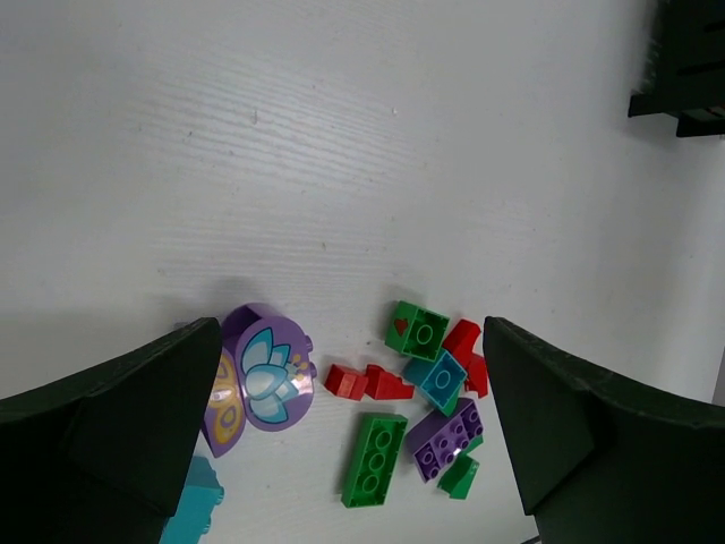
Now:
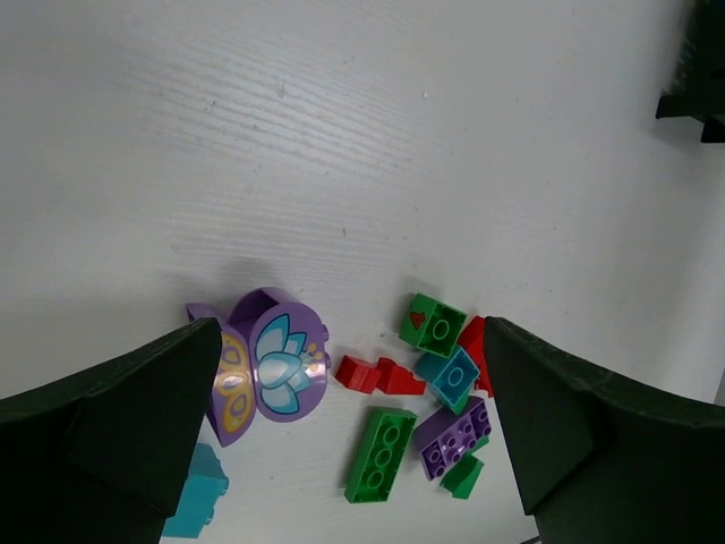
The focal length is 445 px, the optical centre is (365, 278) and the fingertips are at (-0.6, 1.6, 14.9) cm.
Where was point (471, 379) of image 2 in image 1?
[459, 380]
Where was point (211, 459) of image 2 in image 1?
[205, 470]
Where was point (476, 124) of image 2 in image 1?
[449, 134]
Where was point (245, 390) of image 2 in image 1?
[233, 402]
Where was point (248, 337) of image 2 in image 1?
[234, 351]
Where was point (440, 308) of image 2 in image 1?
[422, 314]
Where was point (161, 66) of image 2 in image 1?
[139, 103]
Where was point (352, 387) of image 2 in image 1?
[341, 394]
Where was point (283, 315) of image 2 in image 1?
[266, 329]
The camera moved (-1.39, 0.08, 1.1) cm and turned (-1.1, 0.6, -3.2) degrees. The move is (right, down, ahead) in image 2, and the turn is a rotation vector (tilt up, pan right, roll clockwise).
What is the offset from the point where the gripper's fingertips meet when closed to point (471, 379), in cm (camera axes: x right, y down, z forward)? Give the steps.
Same point in image 1: (459, 380)
Lens distortion: small
Without the rotation = (459, 380) rotated by (1.1, -0.6, 3.2) degrees = (448, 376)
Parallax in x = 448 - 471 = -23 px
Pixels from centre = 448 - 365 = 83 px
Depth = (focal length × move right - pixels from centre × move ahead) / parallax = (445 × (-1.39) - 83 × 1.1) / (-23) = (-618.55 - 91.3) / (-23) = -709.85 / (-23) = 30.9 cm
Right of the camera = (x - centre x) × depth / focal length = (471 - 365) × 30.9 / 445 = 7.4 cm
Down from the camera = (y - centre y) × depth / focal length = (379 - 278) × 30.9 / 445 = 7.0 cm
Offset = (right, down, depth) - fingertips = (7.4, 7.0, 30.9) - (-0.6, 1.6, 14.9) = (8.0, 5.4, 16.0) cm
Between the fingers? no
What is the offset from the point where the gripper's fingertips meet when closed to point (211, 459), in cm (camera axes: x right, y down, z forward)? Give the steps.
Same point in image 1: (205, 470)
Lens distortion: small
Without the rotation = (205, 470) rotated by (1.1, -0.6, 3.2) degrees = (191, 451)
Parallax in x = 191 - 211 = -20 px
Pixels from centre = 191 - 365 = -174 px
Depth = (focal length × move right - pixels from centre × move ahead) / parallax = (445 × (-1.39) - (-174) × 1.1) / (-20) = (-618.55 - (-191.4)) / (-20) = -427.15 / (-20) = 21.4 cm
Right of the camera = (x - centre x) × depth / focal length = (211 - 365) × 21.4 / 445 = -7.4 cm
Down from the camera = (y - centre y) × depth / focal length = (459 - 278) × 21.4 / 445 = 8.7 cm
Offset = (right, down, depth) - fingertips = (-7.4, 8.7, 21.4) - (-0.6, 1.6, 14.9) = (-6.8, 7.1, 6.5) cm
Between the fingers? no
